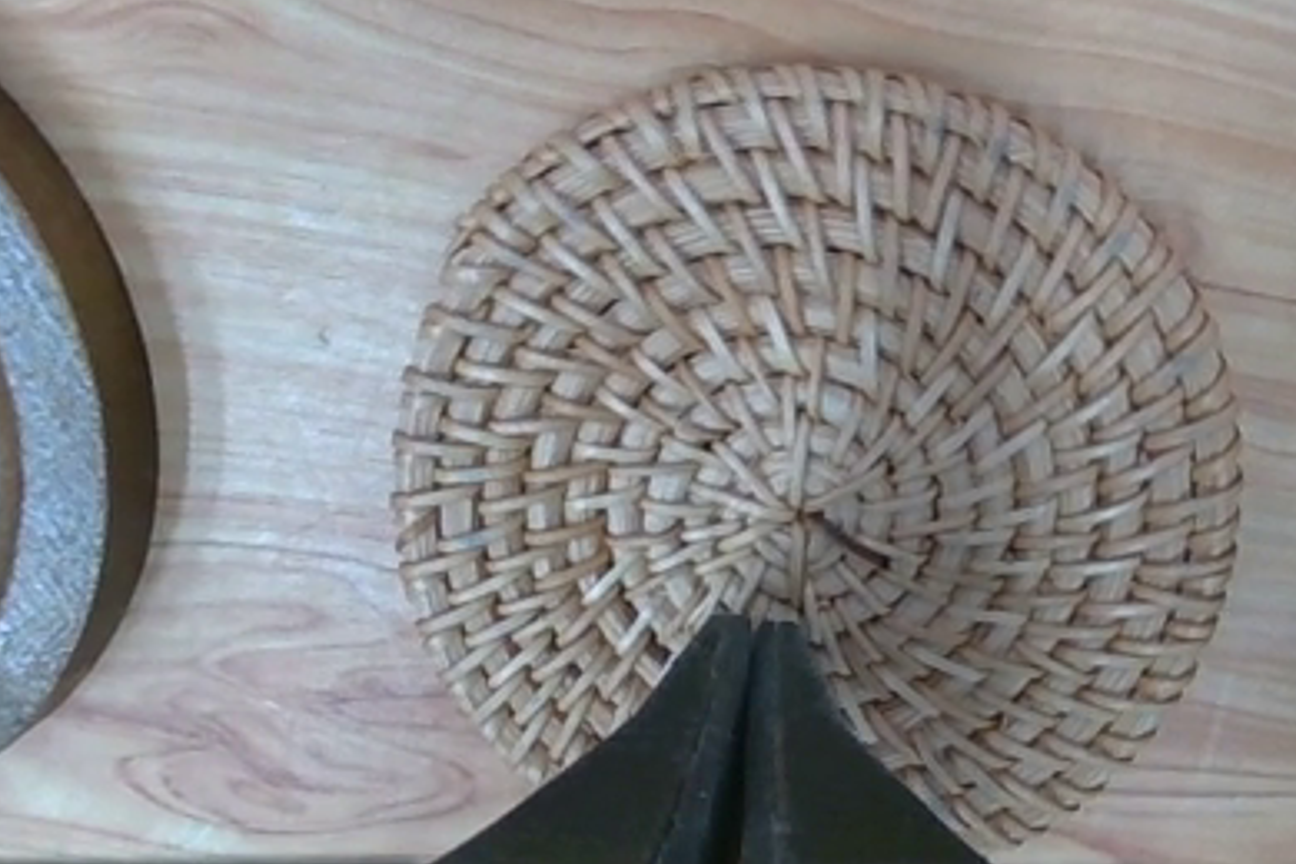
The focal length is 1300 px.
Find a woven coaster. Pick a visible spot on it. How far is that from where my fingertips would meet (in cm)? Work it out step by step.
Where the fingertips would meet: pixel (751, 653), depth ≈ 14.9 cm
Woven coaster: pixel (805, 343), depth ≈ 14.1 cm
Ahead = object depth - fingertip depth = 14.1 - 14.9 = -0.8 cm
Right of the fingertips ≈ 0.6 cm
Down from the fingertips ≈ -3.5 cm
Distance = sqrt(ahead^2 + right^2 + down^2) = sqrt((-0.8)^2 + 0.6^2 + (-3.5)^2) = 3.6 cm
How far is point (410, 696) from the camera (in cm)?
16.3
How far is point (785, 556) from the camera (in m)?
0.148
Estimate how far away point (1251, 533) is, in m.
0.151
